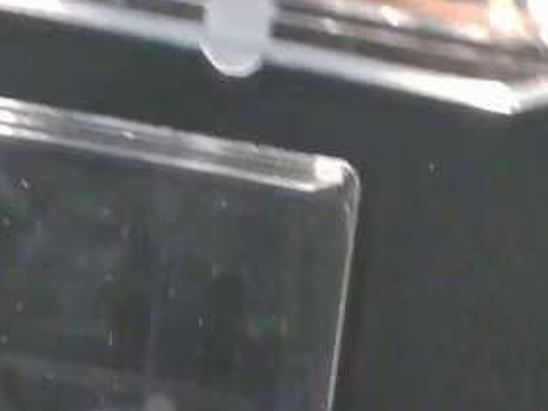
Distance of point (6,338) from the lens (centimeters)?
28.0 centimeters
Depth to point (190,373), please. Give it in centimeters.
28.3 centimeters
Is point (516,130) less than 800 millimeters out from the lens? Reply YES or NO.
YES
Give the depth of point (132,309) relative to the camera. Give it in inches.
11.4 inches
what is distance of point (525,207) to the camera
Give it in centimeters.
32.0 centimeters
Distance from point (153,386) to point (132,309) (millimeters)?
21 millimeters
